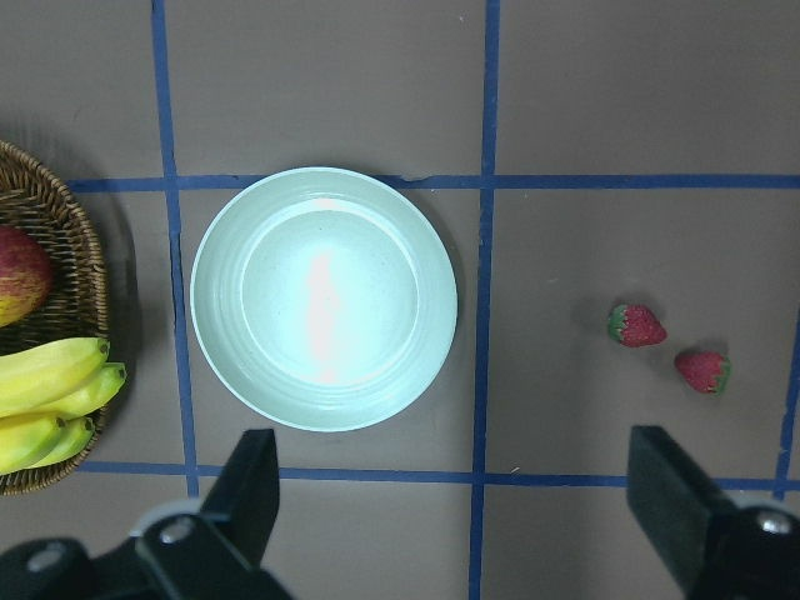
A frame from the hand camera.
(1) Does moving the strawberry at (634, 325) to the image centre require decreasing its x-coordinate?
Solution: yes
(2) Which of left or right would make the claim 'the strawberry at (634, 325) isn't on the gripper's ___' the truth, judging by the camera view?
Solution: left
